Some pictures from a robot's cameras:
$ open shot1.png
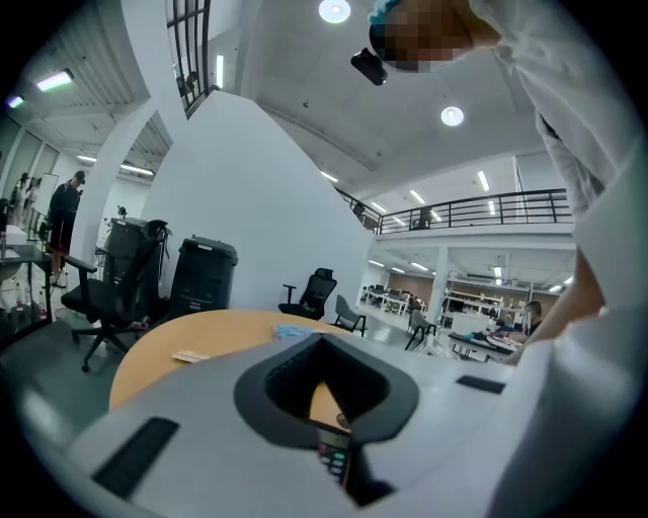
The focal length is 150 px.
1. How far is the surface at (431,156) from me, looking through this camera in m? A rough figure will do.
About 3.9 metres.
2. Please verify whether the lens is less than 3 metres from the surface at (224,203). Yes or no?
yes
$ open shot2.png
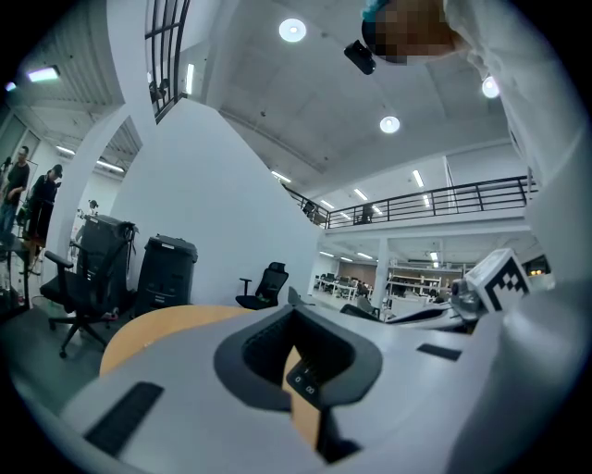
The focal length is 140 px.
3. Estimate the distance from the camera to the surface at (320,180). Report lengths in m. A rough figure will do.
7.2 metres.
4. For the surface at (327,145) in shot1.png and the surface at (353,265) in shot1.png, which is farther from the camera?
The surface at (327,145) in shot1.png is further away.
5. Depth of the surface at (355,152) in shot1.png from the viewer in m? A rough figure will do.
Around 5.5 metres.
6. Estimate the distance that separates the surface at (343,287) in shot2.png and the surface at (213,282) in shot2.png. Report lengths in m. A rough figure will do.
The distance is about 7.5 metres.
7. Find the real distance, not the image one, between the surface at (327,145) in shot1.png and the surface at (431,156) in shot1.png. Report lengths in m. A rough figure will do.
Looks like 4.0 metres.
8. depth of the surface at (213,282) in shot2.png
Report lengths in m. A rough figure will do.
Roughly 2.0 metres.
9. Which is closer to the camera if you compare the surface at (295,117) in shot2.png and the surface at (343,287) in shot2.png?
Should be the surface at (295,117) in shot2.png.
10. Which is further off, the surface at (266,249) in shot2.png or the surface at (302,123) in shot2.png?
The surface at (302,123) in shot2.png lies farther out.
